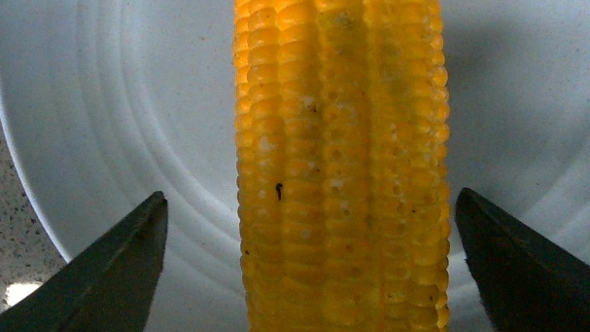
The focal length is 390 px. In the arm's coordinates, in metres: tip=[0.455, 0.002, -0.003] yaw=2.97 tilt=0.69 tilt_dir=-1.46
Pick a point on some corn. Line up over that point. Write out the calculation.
Corn: pixel (342, 109)
Where the gripper would land: (309, 200)
Gap right in the picture: about 0.010 m
Gap up in the picture: about 0.019 m
Picture right, in the arm's axes = (cos(yaw), sin(yaw)) = (cos(2.97), sin(2.97)) = (-0.985, 0.171)
Picture up, in the arm's axes = (-sin(yaw), cos(yaw)) = (-0.171, -0.985)
Move = gap right * picture right + gap up * picture up = 0.010 * (-0.985, 0.171) + 0.019 * (-0.171, -0.985) = (-0.013, -0.017) m
New position = tip + move = (0.455, 0.002) + (-0.013, -0.017) = (0.442, -0.015) m
Length of the move = sqrt((-0.013)^2 + (-0.017)^2) = 0.021 m
Already lined up (within 0.02 m)? 0.021 >= 0.02, so no
